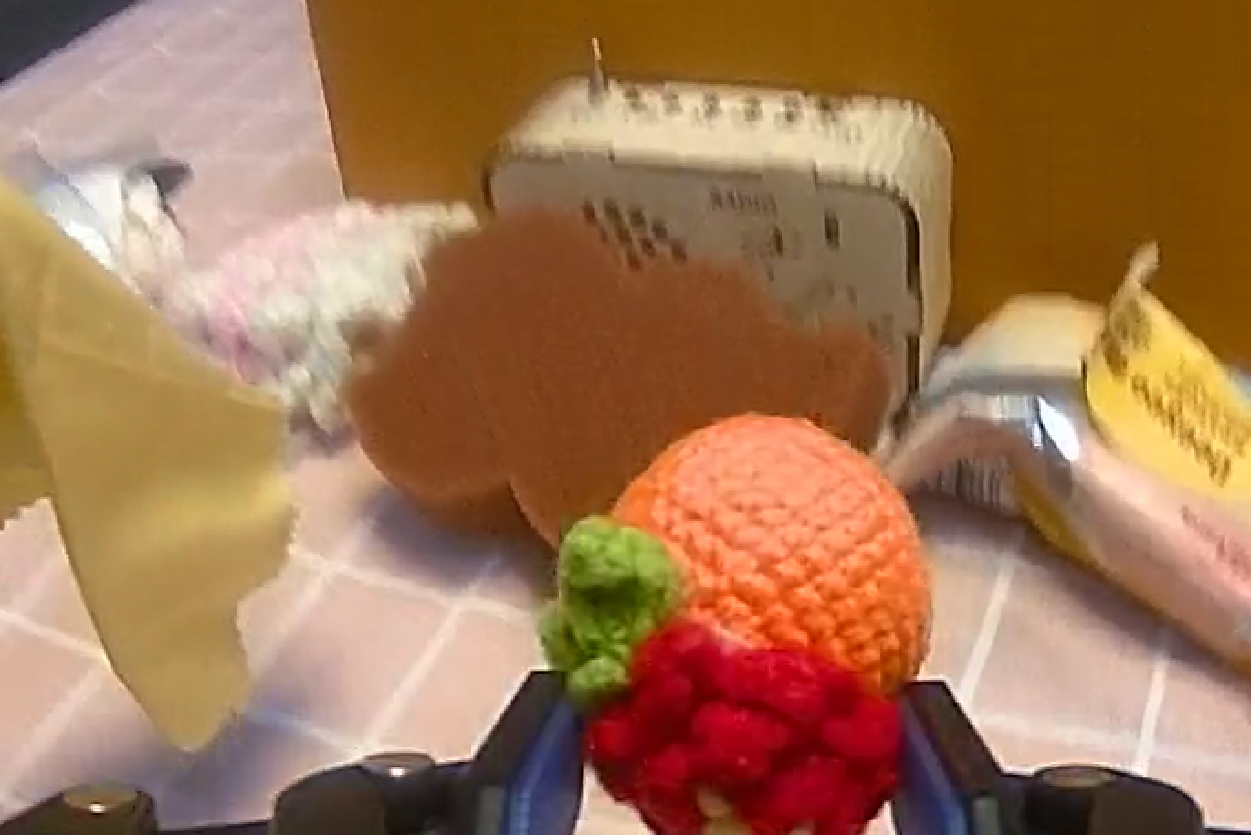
To grasp the crocheted orange fruit near (x=788, y=536), the gripper must open about 34 millimeters.
The direct distance between the crocheted orange fruit near (x=788, y=536) and the brown bear-shaped sponge near (x=545, y=362) works out to 172 millimeters.
